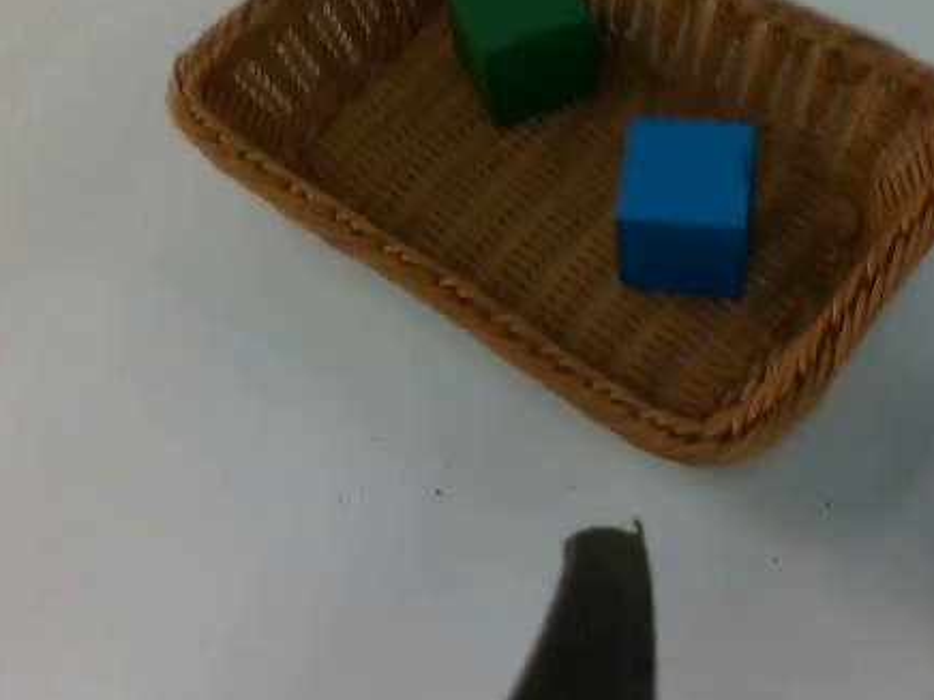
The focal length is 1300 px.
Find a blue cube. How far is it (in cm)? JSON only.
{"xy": [686, 165], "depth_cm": 49.7}
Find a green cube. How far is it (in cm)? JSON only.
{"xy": [521, 16], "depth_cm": 54.6}
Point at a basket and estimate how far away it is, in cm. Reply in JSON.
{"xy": [324, 95], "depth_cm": 59.0}
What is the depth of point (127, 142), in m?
0.610
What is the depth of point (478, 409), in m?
0.518
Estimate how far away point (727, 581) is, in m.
0.471
